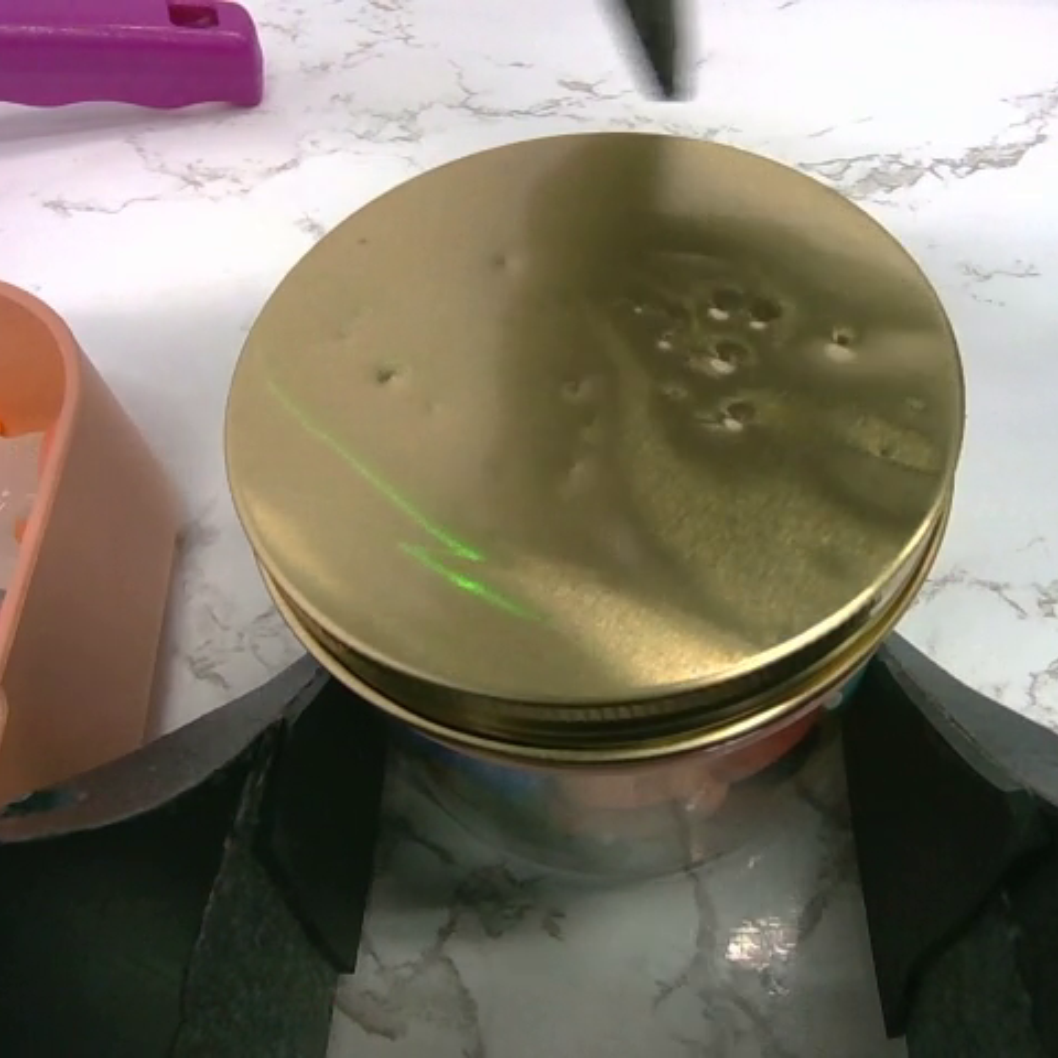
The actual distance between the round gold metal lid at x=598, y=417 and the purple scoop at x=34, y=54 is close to 230mm.
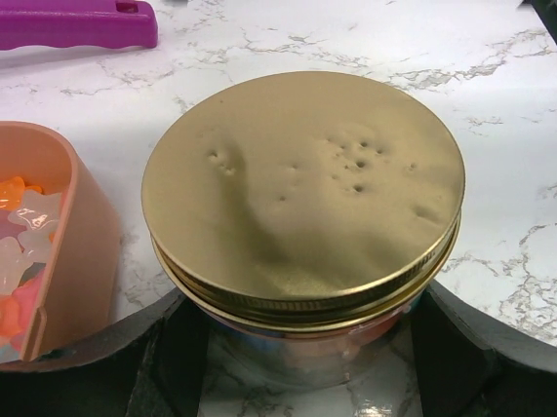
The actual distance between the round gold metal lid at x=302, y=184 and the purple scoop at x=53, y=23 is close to 227mm.
